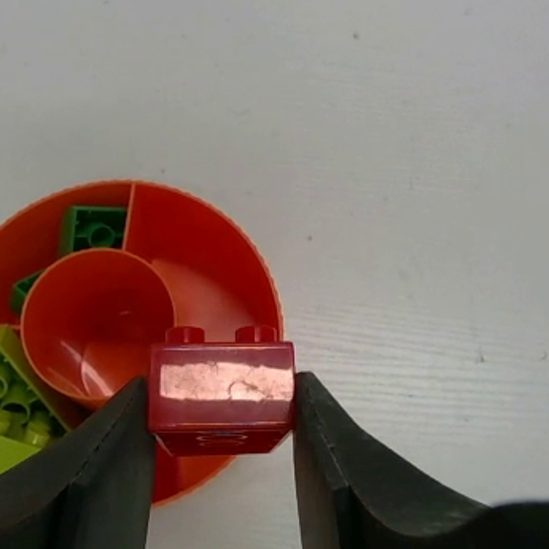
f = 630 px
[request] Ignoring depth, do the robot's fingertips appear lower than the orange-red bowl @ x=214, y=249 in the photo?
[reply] Yes.
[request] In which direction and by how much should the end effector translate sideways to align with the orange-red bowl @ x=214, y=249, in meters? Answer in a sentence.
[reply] I need to move sideways to line up with the orange-red bowl @ x=214, y=249, and the move is 0.011 meters to the left.
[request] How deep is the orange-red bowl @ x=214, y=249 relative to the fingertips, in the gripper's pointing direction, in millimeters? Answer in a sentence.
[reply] The fingertips would draw level with the orange-red bowl @ x=214, y=249 after a forward move of 141 millimeters.
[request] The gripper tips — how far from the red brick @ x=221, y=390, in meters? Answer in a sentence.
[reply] The Euclidean distance from the gripper fingertips to the red brick @ x=221, y=390 is 0.015 meters.
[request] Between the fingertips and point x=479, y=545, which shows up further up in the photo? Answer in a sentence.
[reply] In the photo, the fingertips appear further up.
